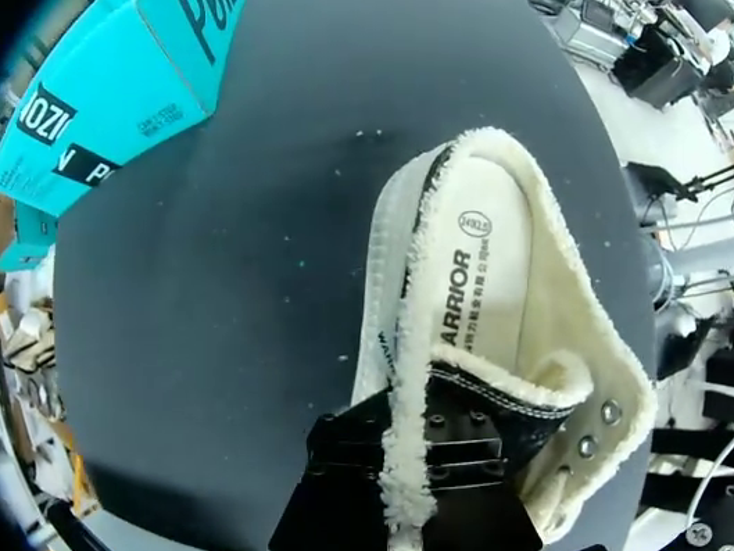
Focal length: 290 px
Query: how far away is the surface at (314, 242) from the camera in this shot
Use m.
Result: Its depth is about 0.204 m.
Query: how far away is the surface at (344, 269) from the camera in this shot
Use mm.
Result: It's roughly 201 mm from the lens.
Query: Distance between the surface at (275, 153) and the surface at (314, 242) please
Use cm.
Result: I get 8.3 cm.
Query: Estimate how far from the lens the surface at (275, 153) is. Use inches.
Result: Around 8.4 in.
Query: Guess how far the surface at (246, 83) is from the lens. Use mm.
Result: 224 mm from the camera.
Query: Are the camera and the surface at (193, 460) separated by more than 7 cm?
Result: Yes.
